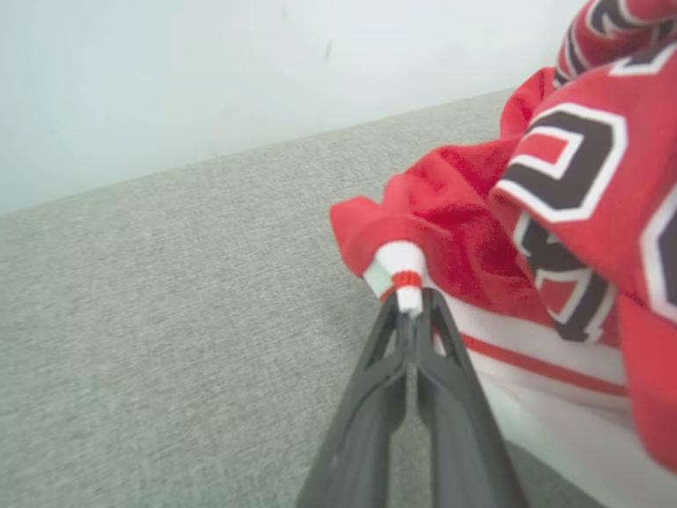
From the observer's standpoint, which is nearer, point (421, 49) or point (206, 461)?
point (206, 461)

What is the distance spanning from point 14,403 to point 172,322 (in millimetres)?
51

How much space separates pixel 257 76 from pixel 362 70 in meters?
0.100

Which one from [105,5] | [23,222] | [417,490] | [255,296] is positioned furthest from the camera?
[105,5]

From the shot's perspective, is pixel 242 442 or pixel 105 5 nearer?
pixel 242 442

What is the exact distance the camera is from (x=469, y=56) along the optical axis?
450mm

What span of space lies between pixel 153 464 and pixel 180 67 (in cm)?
33.0

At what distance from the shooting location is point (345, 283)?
16.4 centimetres

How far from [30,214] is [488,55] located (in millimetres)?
437

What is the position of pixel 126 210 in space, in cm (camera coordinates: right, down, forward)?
(-10.4, -2.1, 22.6)

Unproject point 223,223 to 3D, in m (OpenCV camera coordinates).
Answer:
(-0.052, -0.014, 0.204)

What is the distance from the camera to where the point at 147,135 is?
1.258ft

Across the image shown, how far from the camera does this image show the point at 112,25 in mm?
335

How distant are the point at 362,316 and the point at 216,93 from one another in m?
0.303

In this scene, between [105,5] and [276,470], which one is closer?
[276,470]

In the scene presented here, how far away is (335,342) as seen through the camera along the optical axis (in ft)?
0.468

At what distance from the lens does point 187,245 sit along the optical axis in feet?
0.628

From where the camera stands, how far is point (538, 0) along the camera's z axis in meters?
0.439

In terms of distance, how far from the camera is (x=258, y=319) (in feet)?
0.504

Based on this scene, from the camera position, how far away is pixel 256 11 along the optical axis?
36.2 cm

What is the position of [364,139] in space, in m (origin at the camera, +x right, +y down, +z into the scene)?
(0.017, -0.072, 0.271)

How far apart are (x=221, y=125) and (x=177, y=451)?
1.091 feet

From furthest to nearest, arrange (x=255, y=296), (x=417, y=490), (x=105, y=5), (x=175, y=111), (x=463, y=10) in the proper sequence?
(x=463, y=10) > (x=175, y=111) > (x=105, y=5) > (x=255, y=296) > (x=417, y=490)
